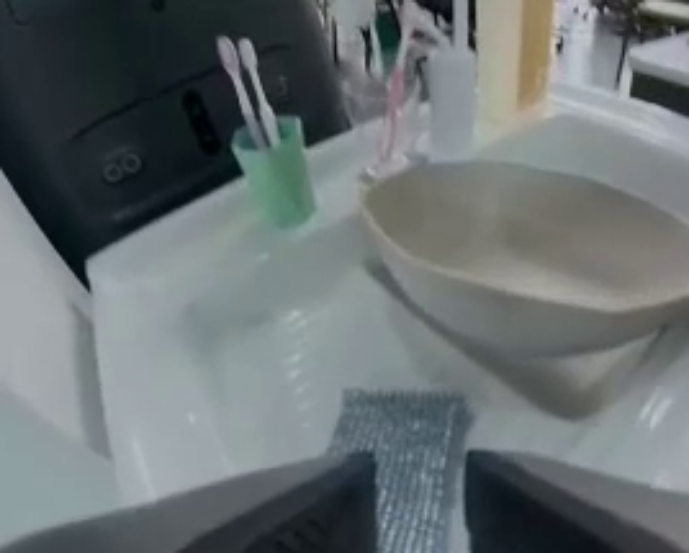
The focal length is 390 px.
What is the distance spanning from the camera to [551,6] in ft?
1.261

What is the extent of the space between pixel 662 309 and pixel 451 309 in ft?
0.452

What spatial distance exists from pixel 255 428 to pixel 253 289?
130mm

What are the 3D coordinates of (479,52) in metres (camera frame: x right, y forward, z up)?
(0.169, 0.444, 0.296)

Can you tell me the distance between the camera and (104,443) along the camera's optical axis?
0.276 m

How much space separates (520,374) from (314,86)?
51.9cm

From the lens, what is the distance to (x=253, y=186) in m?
0.372

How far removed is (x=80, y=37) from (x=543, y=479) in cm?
54.7

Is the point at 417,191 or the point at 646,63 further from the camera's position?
the point at 646,63

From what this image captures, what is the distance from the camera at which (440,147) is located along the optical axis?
1.499ft

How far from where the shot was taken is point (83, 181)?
17.32 inches

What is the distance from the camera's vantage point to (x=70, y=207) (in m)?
0.443

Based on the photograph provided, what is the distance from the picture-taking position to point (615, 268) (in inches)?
12.48

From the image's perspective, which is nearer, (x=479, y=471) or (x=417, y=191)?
(x=479, y=471)

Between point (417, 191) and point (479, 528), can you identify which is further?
point (417, 191)

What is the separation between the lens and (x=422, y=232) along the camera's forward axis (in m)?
0.416

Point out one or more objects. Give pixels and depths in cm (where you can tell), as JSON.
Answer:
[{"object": "scrubber", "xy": [415, 469]}, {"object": "pan", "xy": [543, 248], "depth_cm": 39.5}]

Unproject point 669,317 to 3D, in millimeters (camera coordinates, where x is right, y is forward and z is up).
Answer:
(207, 196, -28)
